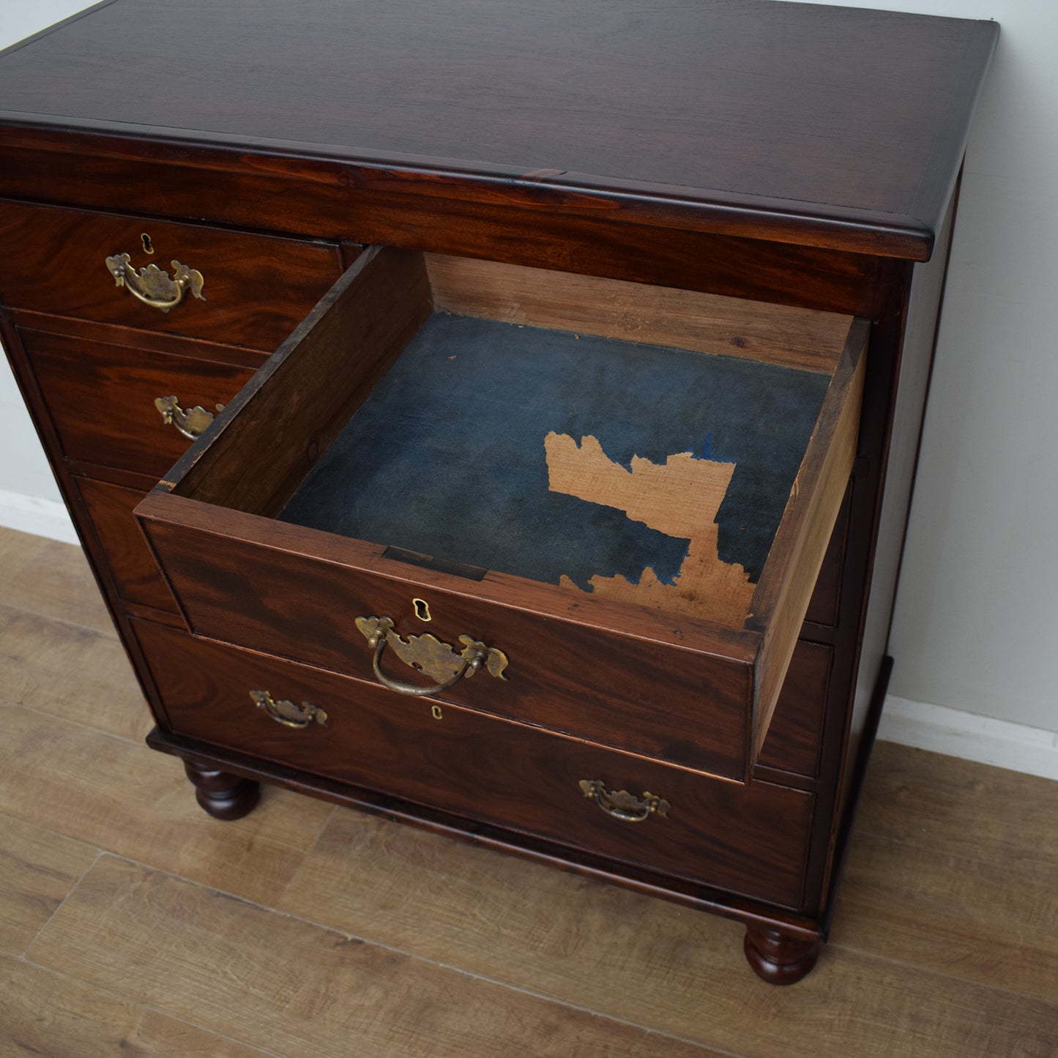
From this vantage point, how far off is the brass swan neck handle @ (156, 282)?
1710 mm

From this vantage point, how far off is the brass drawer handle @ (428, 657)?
1421 mm

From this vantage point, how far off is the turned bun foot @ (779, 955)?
1944 mm

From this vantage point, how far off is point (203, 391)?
1806 mm

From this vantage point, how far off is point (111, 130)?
1557 mm

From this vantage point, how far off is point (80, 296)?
1769 mm

